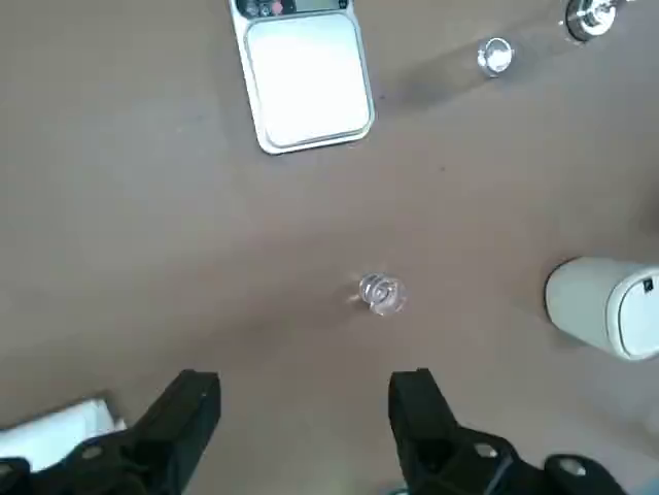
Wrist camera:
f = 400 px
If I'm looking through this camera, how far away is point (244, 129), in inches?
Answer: 19.7 inches.
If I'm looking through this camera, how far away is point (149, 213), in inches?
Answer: 19.1 inches.
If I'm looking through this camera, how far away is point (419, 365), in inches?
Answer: 24.9 inches.
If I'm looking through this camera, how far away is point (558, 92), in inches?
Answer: 24.7 inches.
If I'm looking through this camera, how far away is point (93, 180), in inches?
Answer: 18.2 inches.
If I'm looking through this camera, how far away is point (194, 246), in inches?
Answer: 19.9 inches.
